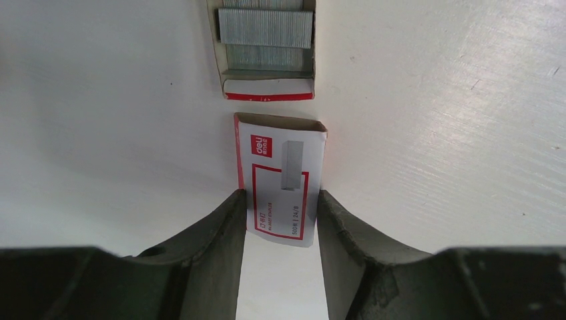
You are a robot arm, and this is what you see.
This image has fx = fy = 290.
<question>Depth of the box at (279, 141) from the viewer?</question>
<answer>About 0.123 m.</answer>
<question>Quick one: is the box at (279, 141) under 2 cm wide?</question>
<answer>no</answer>
